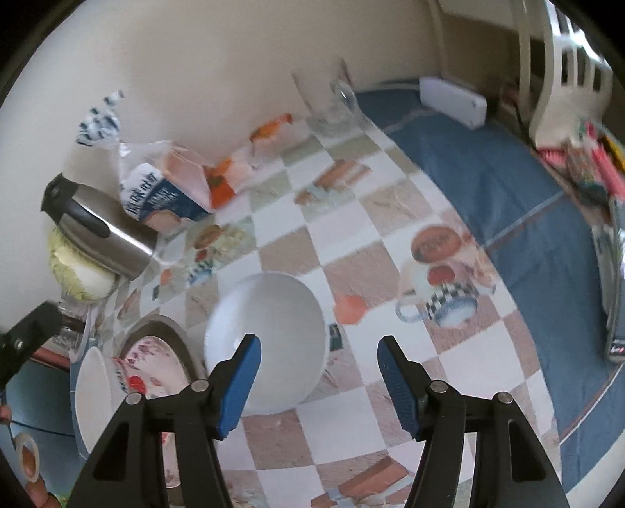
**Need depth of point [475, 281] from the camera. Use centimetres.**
Point [475, 281] sits about 18.2 cm away.

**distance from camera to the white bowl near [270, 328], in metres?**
The depth is 0.209 m.

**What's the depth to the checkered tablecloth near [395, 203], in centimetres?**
The checkered tablecloth near [395, 203] sits about 24.2 cm away.

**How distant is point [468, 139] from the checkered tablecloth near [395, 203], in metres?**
They're about 0.164 m apart.

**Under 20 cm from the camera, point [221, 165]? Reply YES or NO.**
NO

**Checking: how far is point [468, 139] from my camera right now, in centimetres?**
24.1 cm from the camera.

